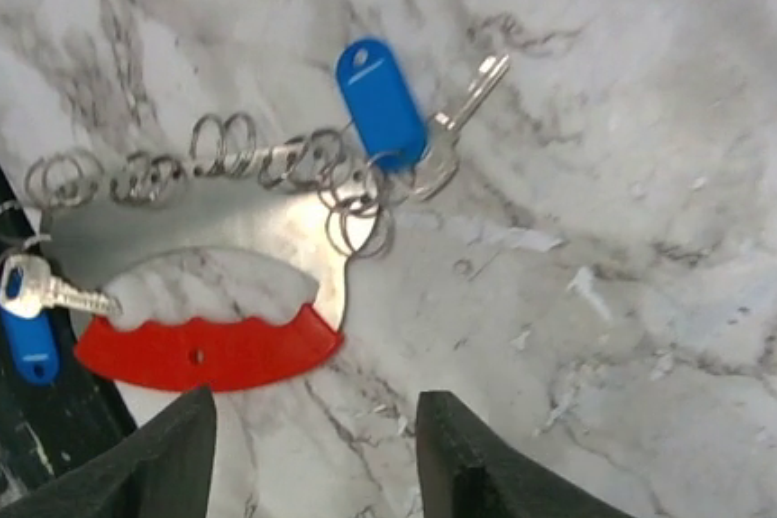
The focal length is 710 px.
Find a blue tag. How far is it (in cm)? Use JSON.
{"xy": [390, 121], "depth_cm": 23.8}
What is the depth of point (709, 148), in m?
0.207
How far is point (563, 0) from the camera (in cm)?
22.1
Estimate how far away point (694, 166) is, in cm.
20.9
